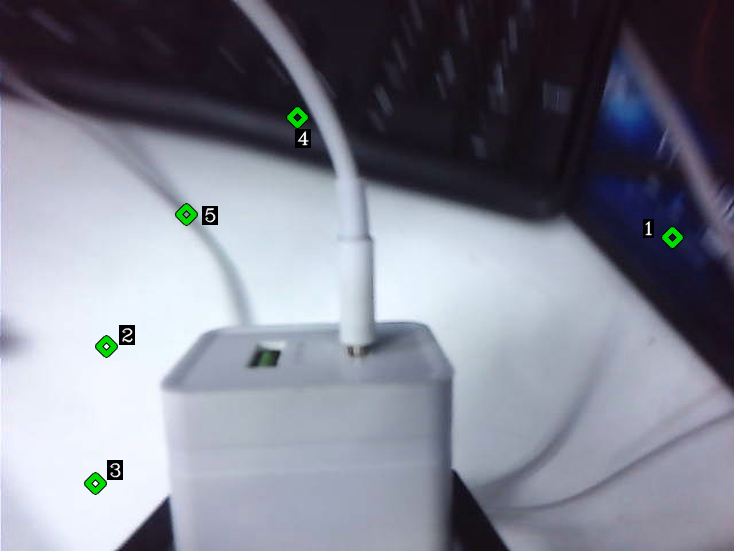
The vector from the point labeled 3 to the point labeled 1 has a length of 24.7 centimeters.
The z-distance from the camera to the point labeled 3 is 20.5 centimeters.
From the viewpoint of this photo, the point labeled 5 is 22.3 centimeters away.
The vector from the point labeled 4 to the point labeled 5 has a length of 6.6 centimeters.
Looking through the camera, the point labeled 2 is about 21.4 centimeters away.
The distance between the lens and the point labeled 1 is 20.9 centimeters.
